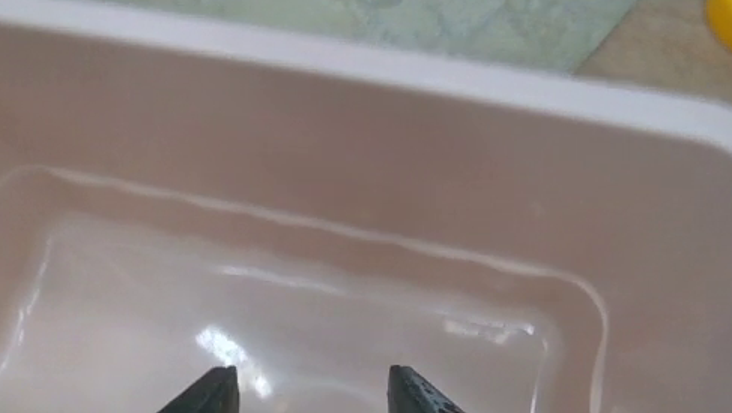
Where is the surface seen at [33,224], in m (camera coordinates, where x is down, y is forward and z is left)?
(0.009, 0.301, 0.159)

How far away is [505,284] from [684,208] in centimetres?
10.3

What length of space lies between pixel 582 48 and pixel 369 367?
19.1cm

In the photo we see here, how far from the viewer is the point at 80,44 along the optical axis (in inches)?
7.12

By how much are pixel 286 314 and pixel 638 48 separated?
0.209 metres

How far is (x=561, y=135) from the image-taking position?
170 mm

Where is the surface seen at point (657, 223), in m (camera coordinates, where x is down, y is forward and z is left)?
(0.005, 0.192, -0.083)

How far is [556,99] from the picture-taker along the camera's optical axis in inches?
6.41

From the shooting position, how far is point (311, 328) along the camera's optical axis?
0.289m

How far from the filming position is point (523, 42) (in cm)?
33.9

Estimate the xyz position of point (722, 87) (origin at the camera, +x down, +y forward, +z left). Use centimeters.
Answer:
(-5.5, 31.2, -16.4)

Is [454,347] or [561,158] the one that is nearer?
[561,158]

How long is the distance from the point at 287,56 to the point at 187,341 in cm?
16.5

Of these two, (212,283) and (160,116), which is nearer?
(160,116)

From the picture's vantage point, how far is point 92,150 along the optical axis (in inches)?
9.74

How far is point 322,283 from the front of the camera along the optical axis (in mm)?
296

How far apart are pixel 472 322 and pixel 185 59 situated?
6.81 inches

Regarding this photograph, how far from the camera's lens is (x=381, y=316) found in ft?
0.953

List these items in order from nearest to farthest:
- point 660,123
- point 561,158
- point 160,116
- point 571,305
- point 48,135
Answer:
point 660,123
point 561,158
point 160,116
point 48,135
point 571,305

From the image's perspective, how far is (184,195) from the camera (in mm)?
270

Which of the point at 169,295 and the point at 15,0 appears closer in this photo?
the point at 15,0

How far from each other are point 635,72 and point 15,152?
27.9cm

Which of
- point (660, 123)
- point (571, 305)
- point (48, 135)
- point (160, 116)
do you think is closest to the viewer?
point (660, 123)
